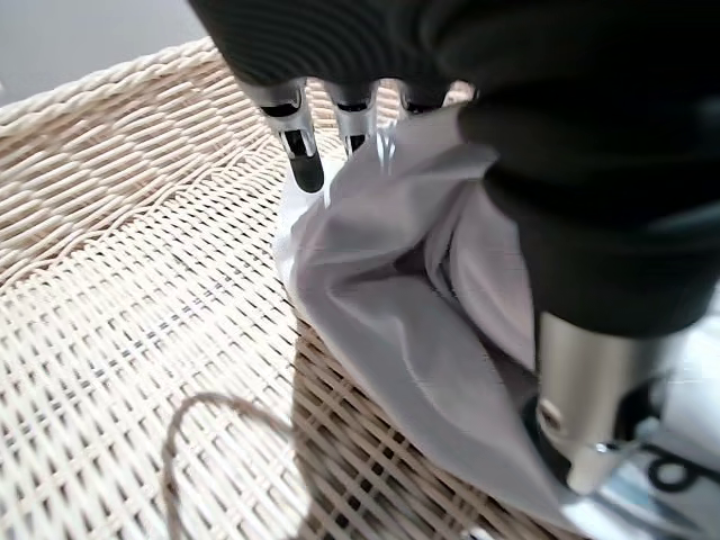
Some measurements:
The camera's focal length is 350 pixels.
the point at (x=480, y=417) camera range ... 10 centimeters
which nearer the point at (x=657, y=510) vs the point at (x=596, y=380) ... The point at (x=596, y=380)
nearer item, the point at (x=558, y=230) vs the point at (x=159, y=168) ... The point at (x=558, y=230)
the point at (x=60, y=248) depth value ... 19 centimeters
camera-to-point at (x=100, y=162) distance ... 19 centimeters
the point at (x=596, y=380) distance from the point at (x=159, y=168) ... 24 centimeters
